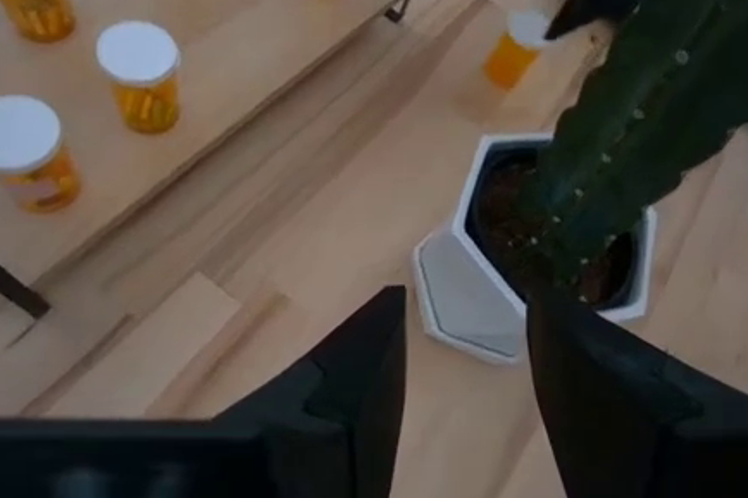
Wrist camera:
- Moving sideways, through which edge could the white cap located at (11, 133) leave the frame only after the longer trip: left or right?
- right
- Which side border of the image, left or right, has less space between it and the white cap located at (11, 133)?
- left
